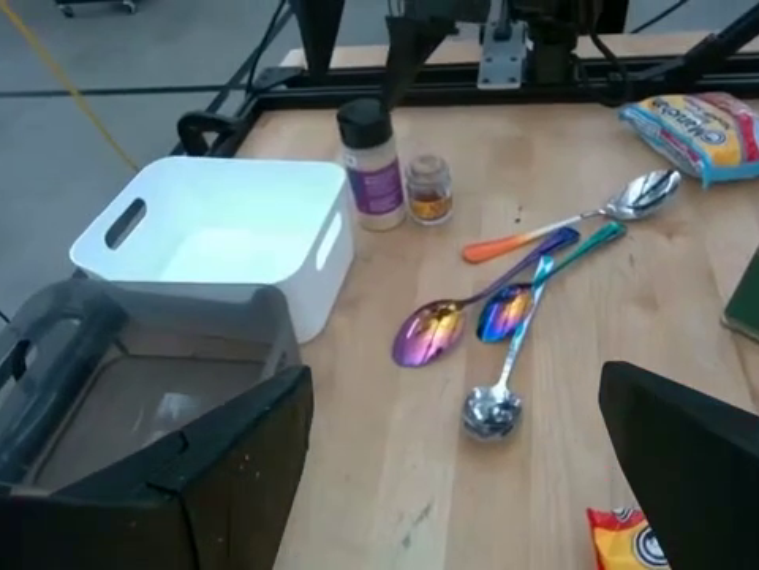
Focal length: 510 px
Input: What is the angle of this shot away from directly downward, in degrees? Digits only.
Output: 43
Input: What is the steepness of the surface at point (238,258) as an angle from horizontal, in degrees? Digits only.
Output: 0
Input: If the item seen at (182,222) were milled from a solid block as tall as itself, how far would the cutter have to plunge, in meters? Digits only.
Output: 0.077
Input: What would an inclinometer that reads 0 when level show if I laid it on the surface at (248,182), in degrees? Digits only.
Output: 89
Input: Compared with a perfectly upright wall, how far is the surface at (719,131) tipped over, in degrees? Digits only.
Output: 87
